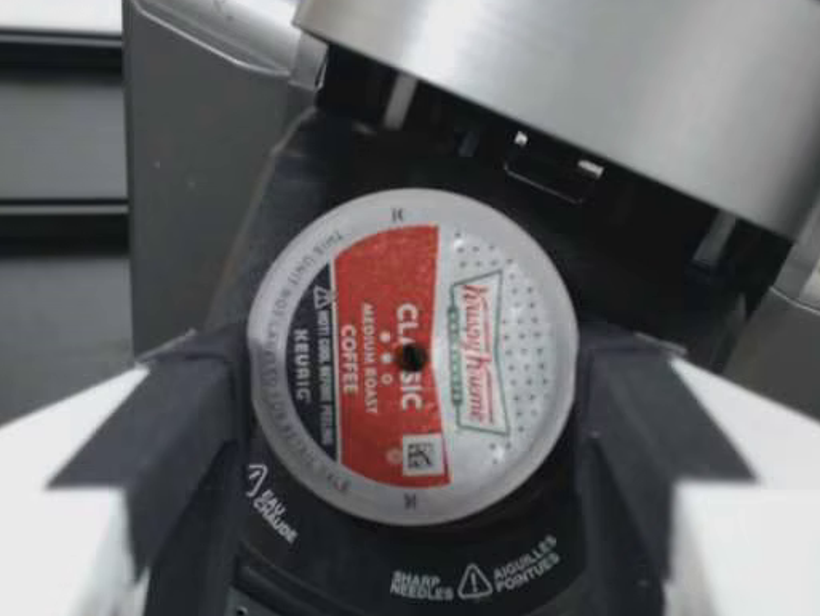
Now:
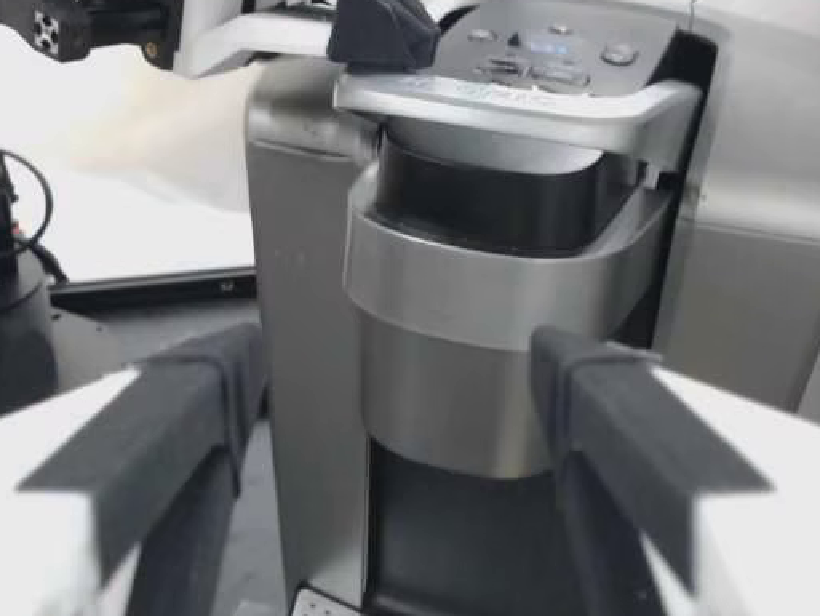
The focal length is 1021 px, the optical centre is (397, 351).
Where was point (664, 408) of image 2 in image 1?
on the gripper
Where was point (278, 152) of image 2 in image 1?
[175, 35]
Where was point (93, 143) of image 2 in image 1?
out of view
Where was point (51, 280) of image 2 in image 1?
out of view
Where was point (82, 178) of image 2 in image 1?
out of view
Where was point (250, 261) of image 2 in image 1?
hidden
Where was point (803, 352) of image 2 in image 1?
out of view
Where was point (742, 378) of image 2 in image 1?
hidden
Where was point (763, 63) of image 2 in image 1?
out of view
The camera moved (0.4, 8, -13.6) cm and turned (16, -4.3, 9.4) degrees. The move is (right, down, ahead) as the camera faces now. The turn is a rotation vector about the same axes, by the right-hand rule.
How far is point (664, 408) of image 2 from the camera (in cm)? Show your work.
In image 1: it moves with the camera, so can't triangulate
Estimated depth ≈ 8.8 cm
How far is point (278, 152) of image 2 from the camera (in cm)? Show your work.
In image 1: (175, 35)
Lens distortion: small
Corrected for the turn = (175, 35) rotated by (-16, 4.3, -9.4) degrees = (238, 362)
Disparity in y = 362 - 152 = 210 px
Pixels from centre = 362 - 351 = 11 px
Depth = (focal length · move down - pixels from centre · move ahead) / disparity = (1021 · 8 - 11 · (-13.6)) / 210 = (8168 - (-149.6)) / 210 = 8317.6 / 210 = 39.6 cm
